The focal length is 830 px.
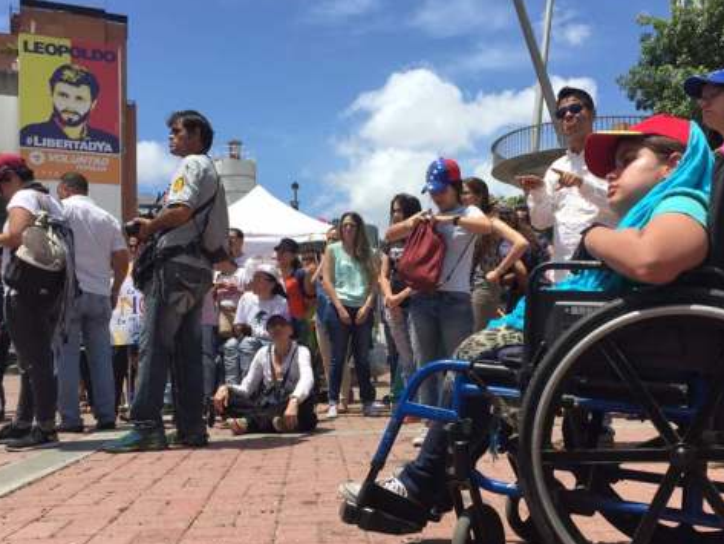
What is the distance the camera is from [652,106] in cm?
2155

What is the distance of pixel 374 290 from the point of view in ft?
25.9

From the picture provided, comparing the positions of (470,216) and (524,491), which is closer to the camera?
(524,491)

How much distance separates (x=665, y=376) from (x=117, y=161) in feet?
169

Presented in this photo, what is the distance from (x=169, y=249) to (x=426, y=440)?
3.29m

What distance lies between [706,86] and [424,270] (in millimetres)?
2268

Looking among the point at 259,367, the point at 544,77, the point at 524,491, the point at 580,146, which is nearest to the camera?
the point at 524,491

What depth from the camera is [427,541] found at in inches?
111

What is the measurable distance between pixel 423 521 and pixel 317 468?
213 centimetres

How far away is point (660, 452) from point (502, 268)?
346 cm

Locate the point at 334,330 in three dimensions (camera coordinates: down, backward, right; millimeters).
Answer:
(541, -7694, -253)

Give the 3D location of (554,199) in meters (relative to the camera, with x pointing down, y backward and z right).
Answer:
(-0.38, -4.33, 1.02)

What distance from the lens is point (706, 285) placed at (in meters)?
1.97

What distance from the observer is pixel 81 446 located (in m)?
5.47

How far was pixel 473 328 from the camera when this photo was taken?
18.2 feet

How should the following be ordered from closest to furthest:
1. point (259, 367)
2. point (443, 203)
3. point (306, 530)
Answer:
1. point (306, 530)
2. point (443, 203)
3. point (259, 367)

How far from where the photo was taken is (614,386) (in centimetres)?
203

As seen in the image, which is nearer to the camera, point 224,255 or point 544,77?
point 224,255

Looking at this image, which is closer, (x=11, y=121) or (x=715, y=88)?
(x=715, y=88)

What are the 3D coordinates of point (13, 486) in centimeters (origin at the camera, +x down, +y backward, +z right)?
(102, -400, -166)

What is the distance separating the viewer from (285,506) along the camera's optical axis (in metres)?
3.45

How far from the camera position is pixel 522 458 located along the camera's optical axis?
79.5 inches

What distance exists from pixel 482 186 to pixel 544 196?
1707mm
